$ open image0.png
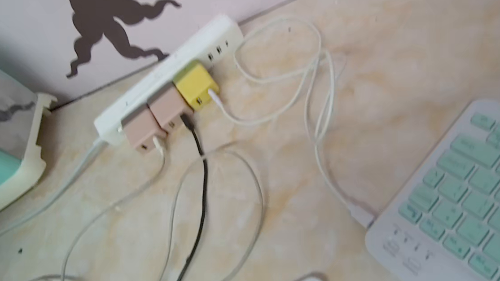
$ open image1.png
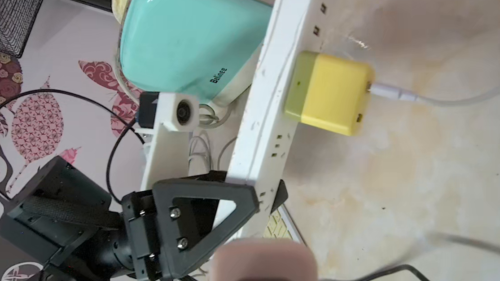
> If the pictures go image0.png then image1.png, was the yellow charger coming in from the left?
yes
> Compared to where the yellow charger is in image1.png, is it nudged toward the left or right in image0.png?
left
